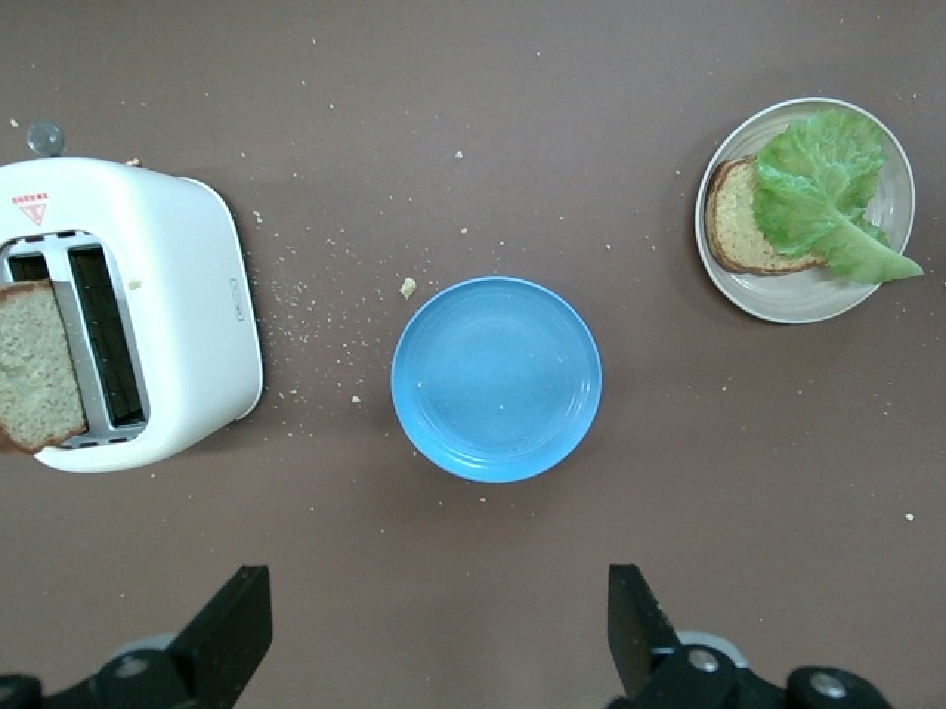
How much should the hand move up or down, in its own frame, to line up with the blue plate @ (494, 375)? -> 13 millimetres up
Check the distance from my fingertips to the white toaster @ (166, 279). -> Approximately 337 millimetres
Can you see if the blue plate @ (494, 375) is left of the fingertips? Return a boolean. -> False
